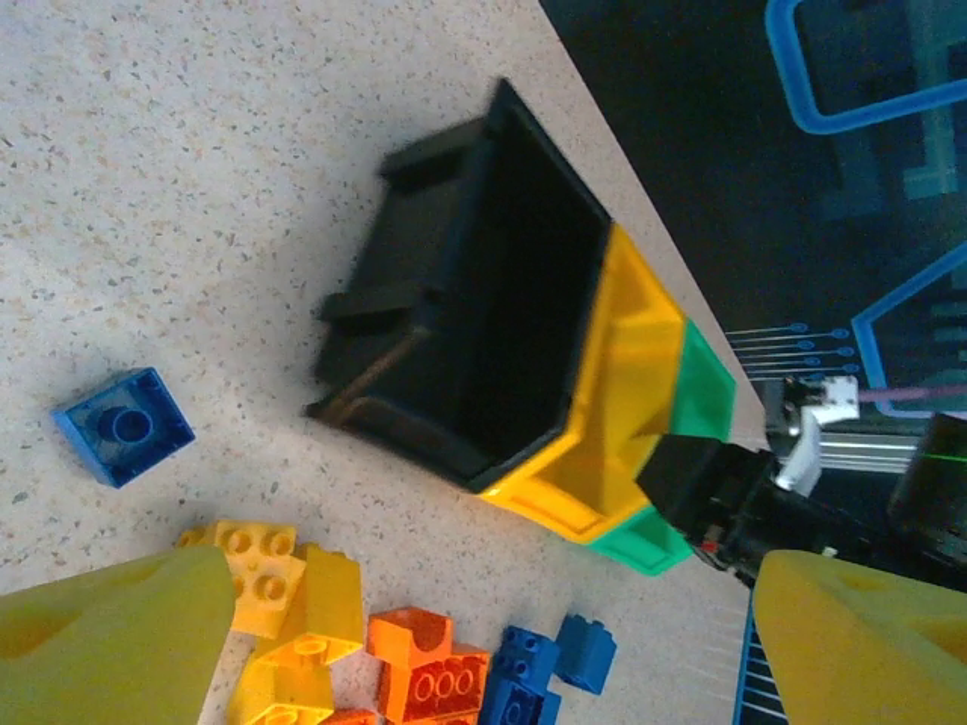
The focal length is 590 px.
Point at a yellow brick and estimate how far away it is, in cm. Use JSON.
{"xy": [324, 626], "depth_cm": 23.7}
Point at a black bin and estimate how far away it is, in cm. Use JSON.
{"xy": [451, 355], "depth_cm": 35.3}
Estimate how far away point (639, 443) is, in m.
0.407
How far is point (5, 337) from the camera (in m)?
0.197
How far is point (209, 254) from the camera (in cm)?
25.1
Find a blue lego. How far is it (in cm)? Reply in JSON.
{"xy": [129, 426], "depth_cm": 20.9}
